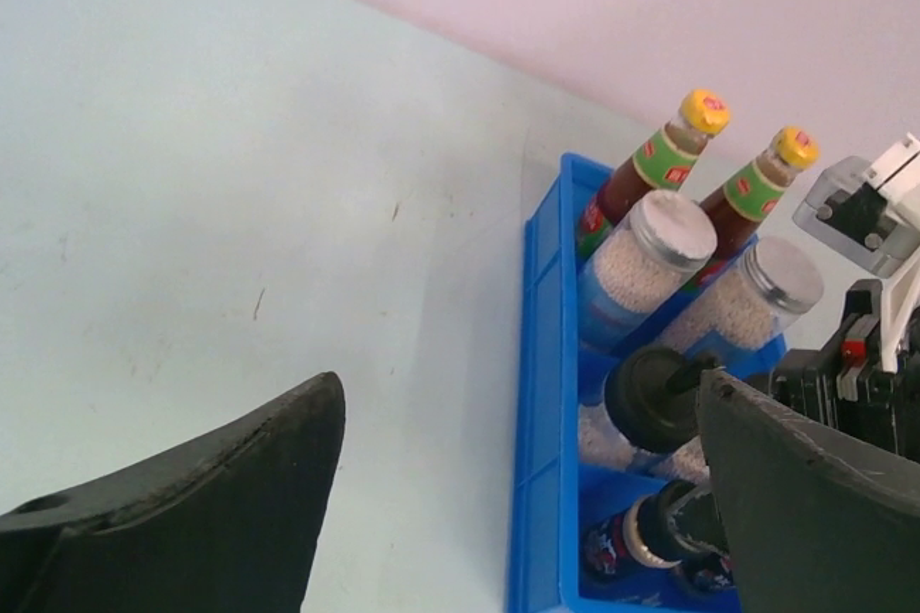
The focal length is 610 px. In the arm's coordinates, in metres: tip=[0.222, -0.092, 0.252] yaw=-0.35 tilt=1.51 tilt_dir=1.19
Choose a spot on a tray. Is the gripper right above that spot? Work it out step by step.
Tray: at (537, 398)
Going straight down, the gripper lands at: (335, 587)
Error right in the picture ≈ 0.109 m
Error up in the picture ≈ 0.123 m
Picture right, in the arm's axes = (cos(yaw), sin(yaw)) = (cos(-0.35), sin(-0.35)) = (0.939, -0.343)
Picture up, in the arm's axes = (-sin(yaw), cos(yaw)) = (0.343, 0.939)
Move = error right · picture right + error up · picture up = 0.109 · (0.939, -0.343) + 0.123 · (0.343, 0.939) = (0.145, 0.078) m
Goal = tip + move = (0.222, -0.092) + (0.145, 0.078) = (0.367, -0.014) m
Length of the move = √(0.145² + 0.078²) = 0.165 m
Lined up (within 0.02 m)? 0.165 ≥ 0.02, so no
